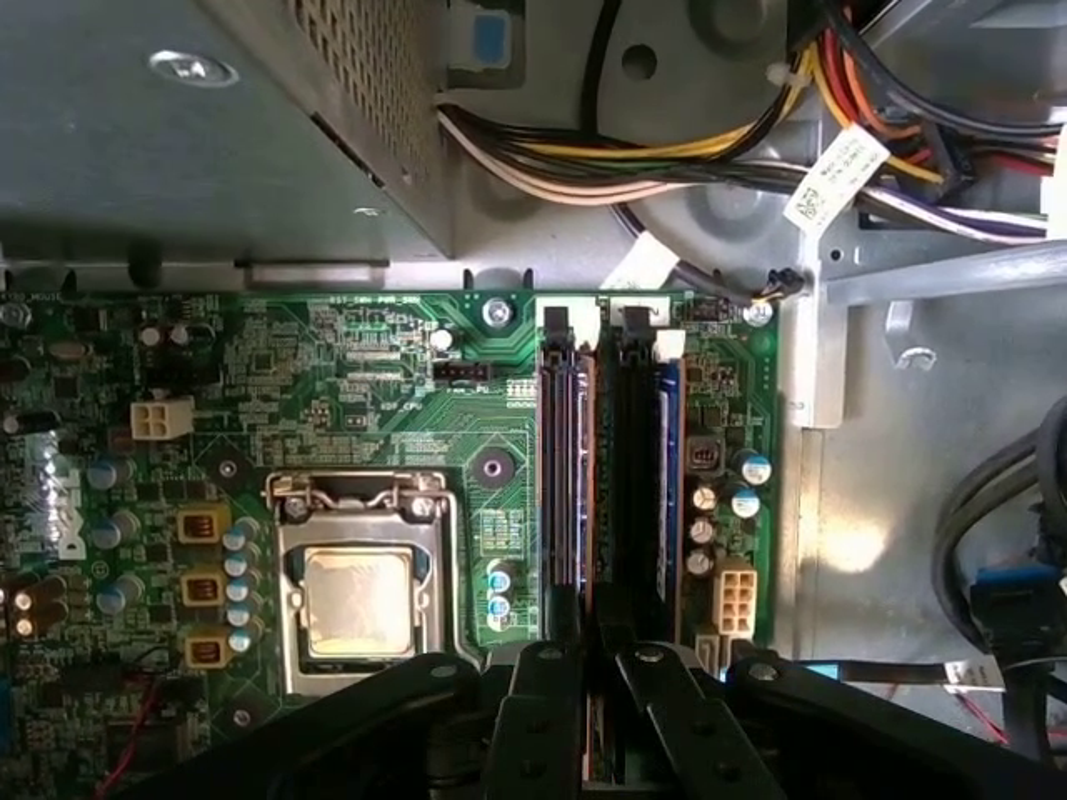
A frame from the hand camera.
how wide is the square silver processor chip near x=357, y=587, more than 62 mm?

no

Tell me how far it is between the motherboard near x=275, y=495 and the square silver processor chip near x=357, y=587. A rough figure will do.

0.03 m

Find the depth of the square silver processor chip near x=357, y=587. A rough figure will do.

0.19 m

